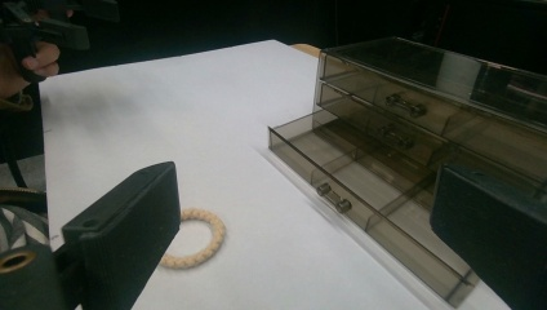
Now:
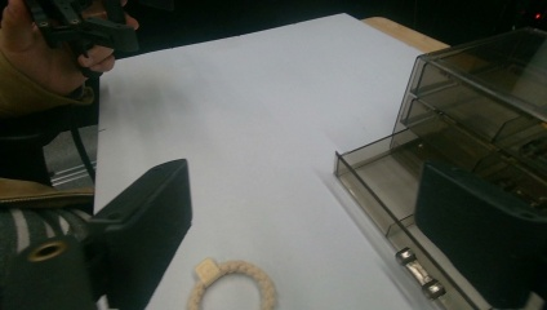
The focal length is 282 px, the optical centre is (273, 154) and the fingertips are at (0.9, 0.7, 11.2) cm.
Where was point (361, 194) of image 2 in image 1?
[290, 157]
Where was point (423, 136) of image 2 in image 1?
[341, 116]
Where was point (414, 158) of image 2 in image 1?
[332, 133]
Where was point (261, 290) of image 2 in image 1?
[212, 227]
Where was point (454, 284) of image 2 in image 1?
[360, 199]
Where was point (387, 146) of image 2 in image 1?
[310, 125]
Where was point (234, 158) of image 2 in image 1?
[181, 143]
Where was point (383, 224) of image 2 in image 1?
[307, 174]
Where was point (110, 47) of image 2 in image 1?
[59, 47]
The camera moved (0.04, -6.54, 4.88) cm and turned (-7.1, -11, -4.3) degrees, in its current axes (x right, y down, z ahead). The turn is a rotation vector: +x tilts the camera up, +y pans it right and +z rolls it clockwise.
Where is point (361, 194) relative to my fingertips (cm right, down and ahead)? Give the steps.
In image 1: (290, 157)
Lens distortion: small
Corrected for the turn = (290, 157) rotated by (7.1, 11, 4.3) degrees = (347, 125)
Parallax in y = 125 - 194 = -69 px
Pixels from centre = 125 - 154 = -29 px
Depth = (focal length * move down - pixels from centre * move ahead) / parallax = (282 * (-6.54) - (-29) * 4.88) / (-69) = (-1844.28 - (-141.52)) / (-69) = -1702.76 / (-69) = 24.7 cm
Right of the camera = (x - centre x) * depth / focal length = (361 - 273) * 24.7 / 282 = 7.7 cm
Down from the camera = (y - centre y) * depth / focal length = (194 - 154) * 24.7 / 282 = 3.5 cm
Offset = (right, down, depth) - fingertips = (7.7, 3.5, 24.7) - (0.9, 0.7, 11.2) = (6.8, 2.8, 13.5) cm
Would closing now pinch that exact spot? no
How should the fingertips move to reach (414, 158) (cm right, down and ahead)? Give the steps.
In image 1: (332, 133)
Lens distortion: small
Corrected for the turn = (332, 133) rotated by (7.1, 11, 4.3) degrees = (396, 102)
Parallax in y = 102 - 158 = -56 px
Pixels from centre = 102 - 154 = -52 px
Depth = (focal length * move down - pixels from centre * move ahead) / parallax = (282 * (-6.54) - (-52) * 4.88) / (-56) = (-1844.28 - (-253.76)) / (-56) = -1590.52 / (-56) = 28.4 cm
Right of the camera ≈ 14.4 cm
Down from the camera ≈ 0.3 cm
Offset = (right, down, depth) - fingertips = (14.4, 0.3, 28.4) - (0.9, 0.7, 11.2) = (13.5, -0.4, 17.2) cm
Would closing now pinch that exact spot? no
